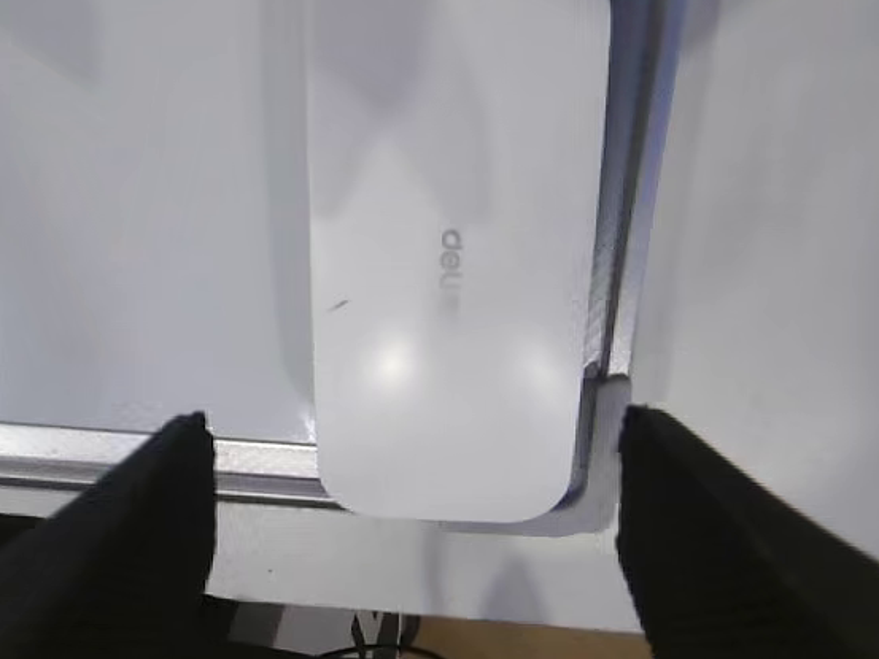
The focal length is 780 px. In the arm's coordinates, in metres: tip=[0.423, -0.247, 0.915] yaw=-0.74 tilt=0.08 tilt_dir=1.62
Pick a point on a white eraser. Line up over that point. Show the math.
White eraser: at (447, 245)
Where the gripper would land: (421, 324)
Error right in the picture ≈ 0.006 m
Error up in the picture ≈ 0.017 m
Picture right, in the arm's axes = (cos(yaw), sin(yaw)) = (cos(-0.74), sin(-0.74)) = (0.738, -0.674)
Picture up, in the arm's axes = (-sin(yaw), cos(yaw)) = (0.674, 0.738)
Move = error right × picture right + error up × picture up = 0.006 × (0.738, -0.674) + 0.017 × (0.674, 0.738) = (0.016, 0.009) m
New position = tip + move = (0.423, -0.247) + (0.016, 0.009) = (0.439, -0.238) m
Distance to move = √(0.016² + 0.009²) = 0.018 m
Lined up before moving (within 0.02 m)? 0.018 < 0.02, so yes
